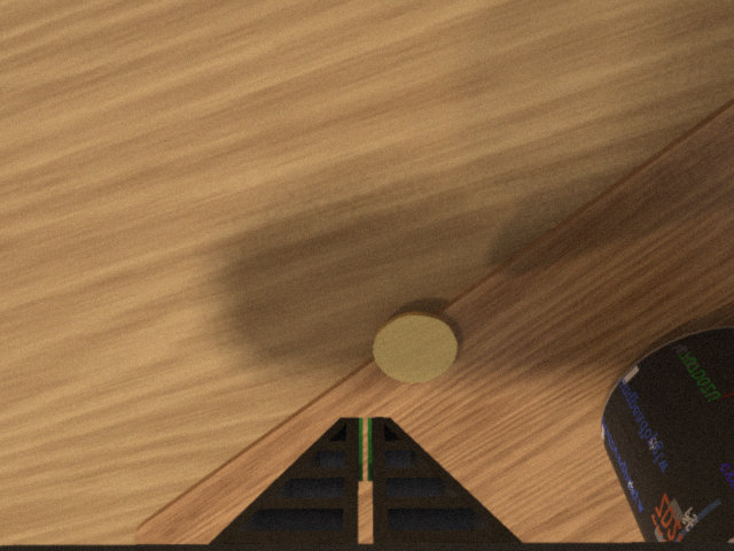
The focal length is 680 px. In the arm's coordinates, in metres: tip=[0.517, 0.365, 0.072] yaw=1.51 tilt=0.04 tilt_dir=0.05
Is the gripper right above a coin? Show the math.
Coin: at (415, 347)
Going straight down, the gripper lands at: (364, 335)
Offset right in the image ~ 0.015 m
Offset up in the image ~ -0.001 m
Image right, in the arm's axes = (cos(yaw), sin(yaw)) = (cos(1.51), sin(1.51)) = (0.061, 0.998)
Image up, in the arm's axes = (-sin(yaw), cos(yaw)) = (-0.998, 0.061)
Move = offset right * image right + offset up * image up = 0.015 * (0.061, 0.998) + (-0.001) * (-0.998, 0.061) = (0.002, 0.015) m
Target = tip + move = (0.517, 0.365) + (0.002, 0.015) = (0.519, 0.380) m
Length of the move = sqrt(0.002**2 + 0.015**2) = 0.015 m
Lined up (within 0.02 m)? 0.015 < 0.02, so yes
